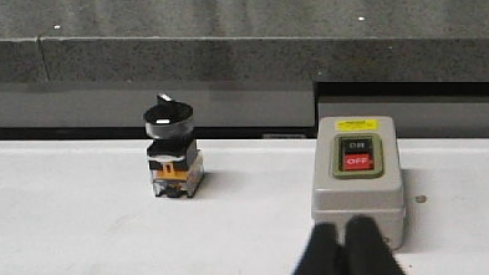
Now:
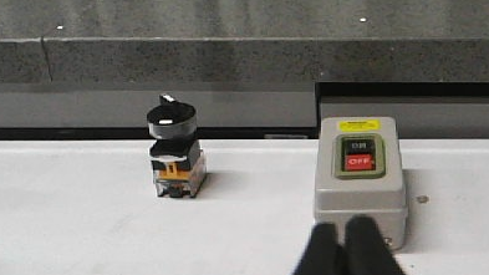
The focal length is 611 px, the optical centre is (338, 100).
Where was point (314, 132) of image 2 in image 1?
[312, 132]
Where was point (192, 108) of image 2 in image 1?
[189, 108]
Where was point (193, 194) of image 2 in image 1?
[191, 194]
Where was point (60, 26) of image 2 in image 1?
[57, 26]
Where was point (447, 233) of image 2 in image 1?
[445, 233]
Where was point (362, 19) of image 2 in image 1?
[361, 18]
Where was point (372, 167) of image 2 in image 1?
[370, 167]
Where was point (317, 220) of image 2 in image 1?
[316, 220]
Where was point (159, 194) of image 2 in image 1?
[157, 194]
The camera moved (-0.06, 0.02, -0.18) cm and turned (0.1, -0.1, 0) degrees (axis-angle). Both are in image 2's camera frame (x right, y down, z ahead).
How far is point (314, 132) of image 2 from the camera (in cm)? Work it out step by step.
Match in image 1: (312, 132)
Lens distortion: small
Without the rotation = (312, 132) rotated by (-0.1, 0.1, 0) degrees = (313, 133)
Disparity in x = 313 - 314 = -1 px, too small to triangulate
Estimated depth ≈ 54.4 cm
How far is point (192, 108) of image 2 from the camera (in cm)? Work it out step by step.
Match in image 1: (189, 108)
Lens distortion: small
Without the rotation = (189, 108) rotated by (-0.1, 0.1, 0) degrees = (190, 109)
Disparity in x = 190 - 192 = -2 px, too small to triangulate
Estimated depth ≈ 45.0 cm
